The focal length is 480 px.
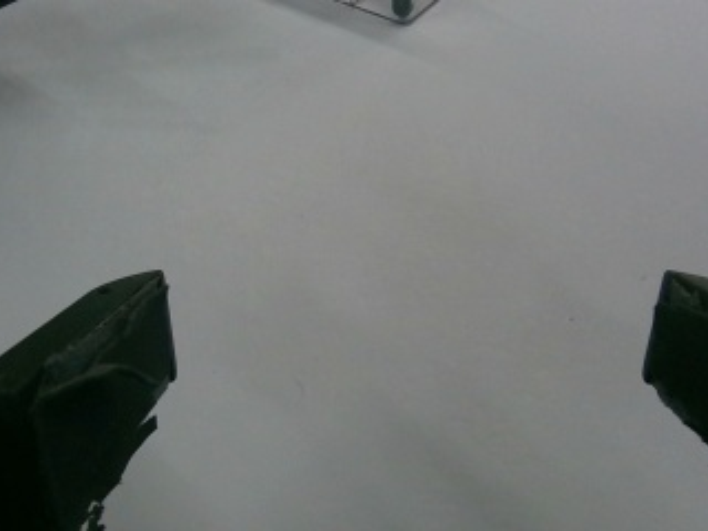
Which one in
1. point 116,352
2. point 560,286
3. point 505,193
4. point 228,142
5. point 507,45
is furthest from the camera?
point 507,45

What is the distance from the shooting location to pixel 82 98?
0.279 meters

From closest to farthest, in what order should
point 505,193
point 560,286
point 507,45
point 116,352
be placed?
point 116,352 → point 560,286 → point 505,193 → point 507,45

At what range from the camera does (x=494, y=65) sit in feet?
0.885

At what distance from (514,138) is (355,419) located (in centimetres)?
15.8

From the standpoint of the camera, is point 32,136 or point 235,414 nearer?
point 235,414

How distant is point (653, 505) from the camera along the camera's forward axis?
14.9cm

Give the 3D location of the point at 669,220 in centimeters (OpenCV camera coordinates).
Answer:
(13.7, -2.0, 20.6)

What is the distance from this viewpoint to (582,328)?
18.2 cm

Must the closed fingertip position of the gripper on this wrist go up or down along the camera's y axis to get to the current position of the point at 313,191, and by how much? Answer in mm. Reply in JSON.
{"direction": "up", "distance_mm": 43}

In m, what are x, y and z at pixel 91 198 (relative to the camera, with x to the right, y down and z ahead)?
(-0.128, -0.033, 0.236)

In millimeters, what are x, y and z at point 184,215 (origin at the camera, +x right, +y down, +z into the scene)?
(-79, -23, 226)

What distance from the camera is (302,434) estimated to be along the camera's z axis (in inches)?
6.61

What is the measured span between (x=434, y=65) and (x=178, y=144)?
14.9 cm

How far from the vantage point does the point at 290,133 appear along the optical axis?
25.0 centimetres

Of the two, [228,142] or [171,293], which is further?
[228,142]

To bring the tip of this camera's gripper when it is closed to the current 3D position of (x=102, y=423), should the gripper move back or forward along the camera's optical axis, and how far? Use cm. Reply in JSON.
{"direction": "back", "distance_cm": 4.5}

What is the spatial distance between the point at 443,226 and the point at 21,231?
0.197 meters

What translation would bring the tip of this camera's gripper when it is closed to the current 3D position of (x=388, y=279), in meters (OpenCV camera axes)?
(0.004, -0.002, 0.087)

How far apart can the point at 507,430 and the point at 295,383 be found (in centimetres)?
7.7

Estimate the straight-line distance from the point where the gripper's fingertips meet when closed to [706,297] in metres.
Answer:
0.059

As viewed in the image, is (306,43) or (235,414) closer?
(235,414)

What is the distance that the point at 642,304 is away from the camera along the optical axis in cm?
18.6

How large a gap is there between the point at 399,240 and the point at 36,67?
26.0 centimetres

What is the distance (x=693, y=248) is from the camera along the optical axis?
198 millimetres

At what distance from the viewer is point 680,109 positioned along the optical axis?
24.2 centimetres
